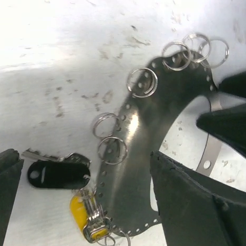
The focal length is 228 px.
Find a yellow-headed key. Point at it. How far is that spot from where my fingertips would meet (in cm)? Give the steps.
Where the fingertips would meet: pixel (83, 154), depth ≈ 14.9 cm
Yellow-headed key: pixel (80, 210), depth ≈ 18.9 cm
Forward = object depth - fingertip depth = 18.9 - 14.9 = 4.0 cm
Right of the fingertips ≈ -0.4 cm
Down from the fingertips ≈ 5.1 cm
Straight-line distance = sqrt(forward^2 + right^2 + down^2) = sqrt(4.0^2 + (-0.4)^2 + 5.1^2) = 6.5 cm
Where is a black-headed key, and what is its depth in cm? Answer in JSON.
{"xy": [60, 175], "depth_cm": 17.3}
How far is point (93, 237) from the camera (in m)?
0.197
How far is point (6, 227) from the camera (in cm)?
12.7
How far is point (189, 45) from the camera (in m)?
0.188
